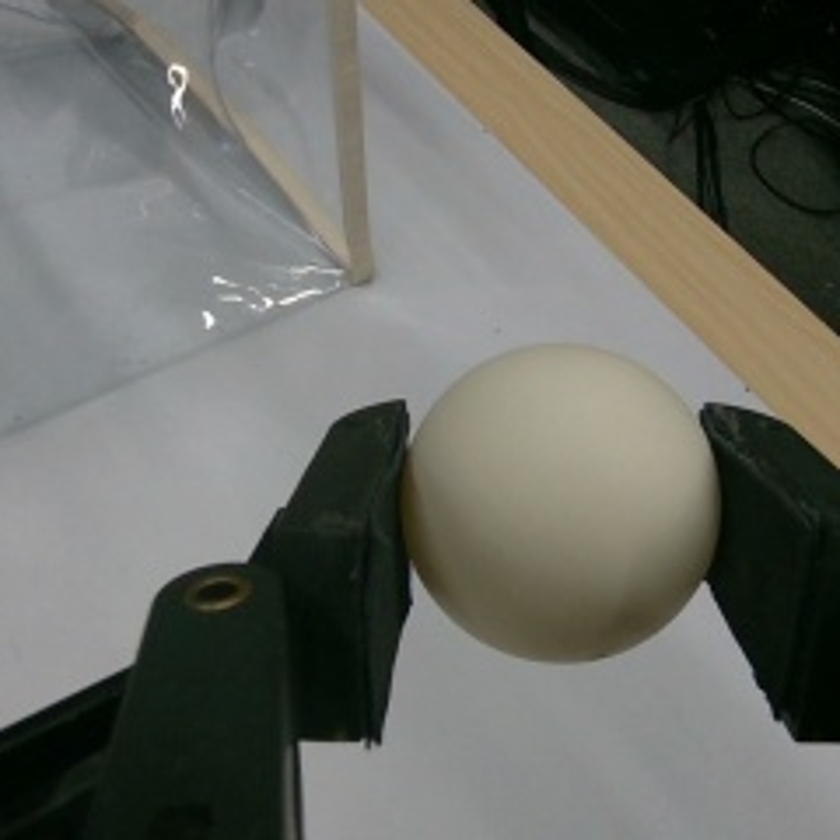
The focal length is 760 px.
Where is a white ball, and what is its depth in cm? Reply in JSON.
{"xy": [558, 484], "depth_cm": 8.1}
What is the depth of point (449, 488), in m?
0.084
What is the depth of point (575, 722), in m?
0.254
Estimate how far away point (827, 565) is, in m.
0.070
